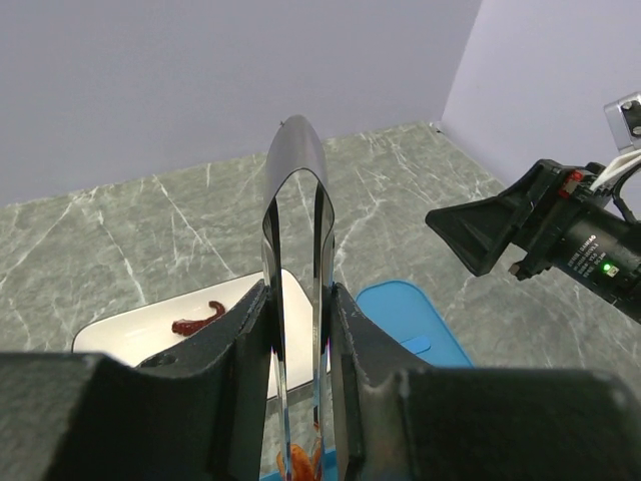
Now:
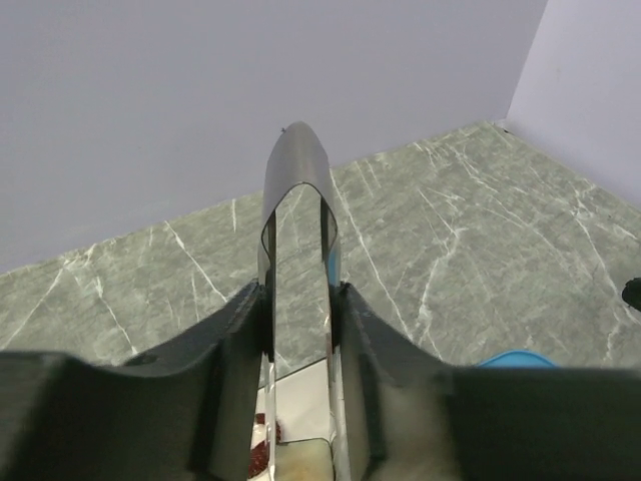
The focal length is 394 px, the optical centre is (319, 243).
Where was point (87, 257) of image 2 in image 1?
[91, 195]
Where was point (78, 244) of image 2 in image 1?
[83, 185]
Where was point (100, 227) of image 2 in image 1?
[103, 174]
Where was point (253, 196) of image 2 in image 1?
[225, 163]
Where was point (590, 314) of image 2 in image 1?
[459, 264]
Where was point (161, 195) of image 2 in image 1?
[152, 154]
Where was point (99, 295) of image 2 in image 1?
[100, 222]
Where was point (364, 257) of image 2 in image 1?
[303, 213]
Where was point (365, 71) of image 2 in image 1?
[319, 72]
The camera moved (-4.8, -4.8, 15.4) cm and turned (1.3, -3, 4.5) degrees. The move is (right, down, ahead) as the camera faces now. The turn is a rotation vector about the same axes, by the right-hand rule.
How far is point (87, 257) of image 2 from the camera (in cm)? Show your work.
Same point in image 1: (91, 195)
Lens distortion: small
Corrected for the turn = (91, 195) rotated by (-1.3, 3, -4.5) degrees = (116, 222)
Disparity in y = 222 − 257 = -35 px
Pixels from centre = 222 − 243 = -21 px
Depth = (focal length × move down − pixels from centre × move ahead) ÷ disparity = (394 × (-4.8) − (-21) × 15.4) ÷ (-35) = (-1891.2 − (-323.4)) ÷ (-35) = -1567.8 ÷ (-35) = 44.8 cm
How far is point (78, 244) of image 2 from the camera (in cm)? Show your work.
Same point in image 1: (83, 185)
Lens distortion: small
Corrected for the turn = (83, 185) rotated by (-1.3, 3, -4.5) degrees = (107, 213)
Disparity in y = 213 − 244 = -31 px
Pixels from centre = 213 − 243 = -30 px
Depth = (focal length × move down − pixels from centre × move ahead) ÷ disparity = (394 × (-4.8) − (-30) × 15.4) ÷ (-31) = (-1891.2 − (-462)) ÷ (-31) = -1429.2 ÷ (-31) = 46.1 cm
